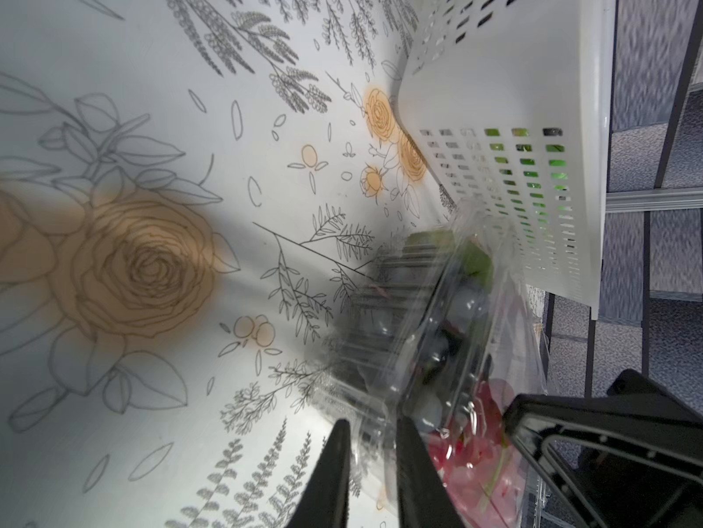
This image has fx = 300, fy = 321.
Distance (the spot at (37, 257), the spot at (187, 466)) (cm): 7.6
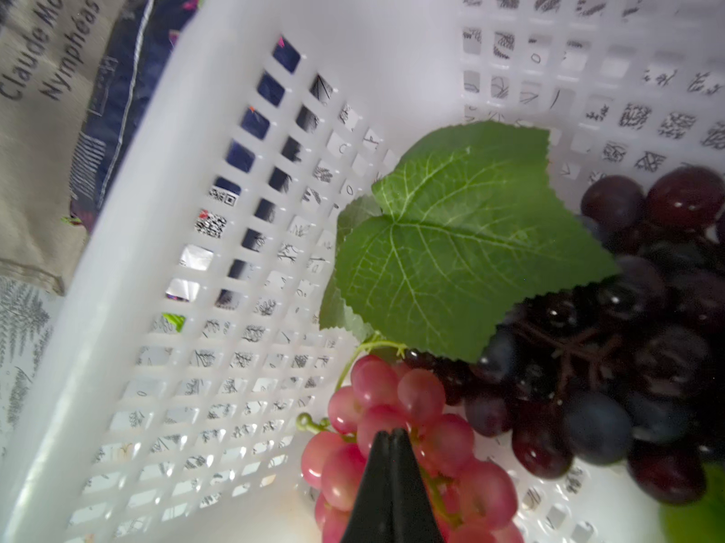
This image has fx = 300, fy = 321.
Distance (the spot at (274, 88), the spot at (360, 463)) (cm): 10.8
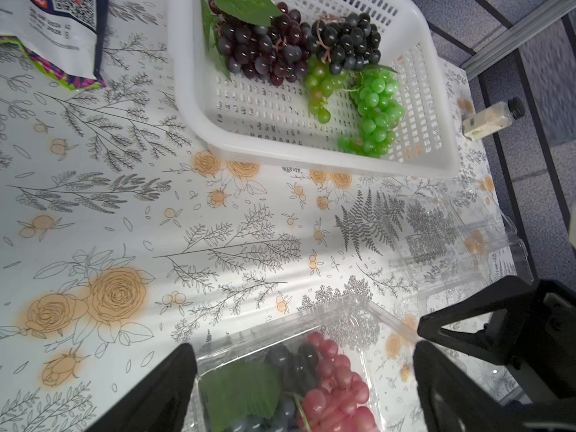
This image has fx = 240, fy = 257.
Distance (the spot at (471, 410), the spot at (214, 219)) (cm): 24.5
